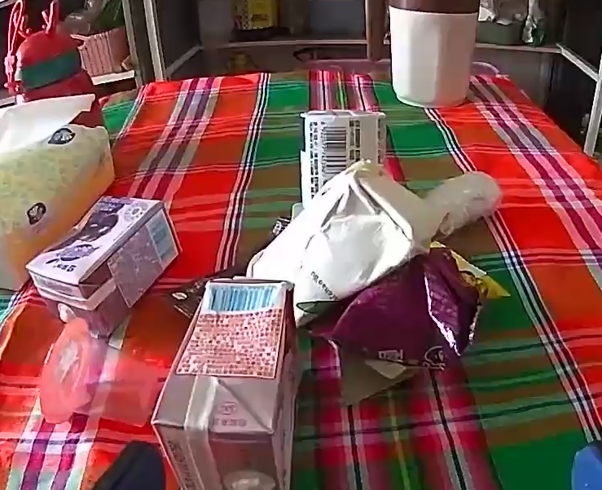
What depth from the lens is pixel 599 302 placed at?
23.0 centimetres

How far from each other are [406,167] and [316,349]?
0.589ft

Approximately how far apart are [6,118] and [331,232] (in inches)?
10.48

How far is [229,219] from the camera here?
12.43 inches

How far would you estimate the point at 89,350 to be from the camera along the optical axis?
207 millimetres

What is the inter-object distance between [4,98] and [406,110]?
112.2cm

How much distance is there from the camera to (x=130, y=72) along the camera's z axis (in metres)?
1.02

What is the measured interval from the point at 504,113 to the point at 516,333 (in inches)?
11.36

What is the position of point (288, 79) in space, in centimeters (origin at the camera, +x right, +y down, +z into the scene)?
(-1.6, -17.7, 51.7)

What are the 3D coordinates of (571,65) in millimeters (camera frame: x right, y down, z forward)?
(702, -504, 1146)

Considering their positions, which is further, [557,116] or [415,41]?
[557,116]

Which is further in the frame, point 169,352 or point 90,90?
point 90,90

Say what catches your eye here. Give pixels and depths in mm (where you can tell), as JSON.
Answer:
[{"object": "tissue pack", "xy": [8, 197], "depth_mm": 284}, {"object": "purple carton", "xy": [106, 258], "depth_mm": 234}, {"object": "white-and-brown jug", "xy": [432, 34], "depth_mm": 411}, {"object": "clear plastic cup", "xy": [90, 373]}, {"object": "white crumpled bag", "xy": [350, 234], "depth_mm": 179}, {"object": "purple wrapper", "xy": [415, 311], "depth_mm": 175}]

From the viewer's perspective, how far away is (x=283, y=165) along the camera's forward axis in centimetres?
37.1

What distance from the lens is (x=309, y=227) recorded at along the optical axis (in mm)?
190

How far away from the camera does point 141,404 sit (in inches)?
7.99

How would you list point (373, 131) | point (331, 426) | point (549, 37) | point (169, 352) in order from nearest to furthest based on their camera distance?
1. point (331, 426)
2. point (169, 352)
3. point (373, 131)
4. point (549, 37)

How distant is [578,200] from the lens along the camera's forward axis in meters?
0.31
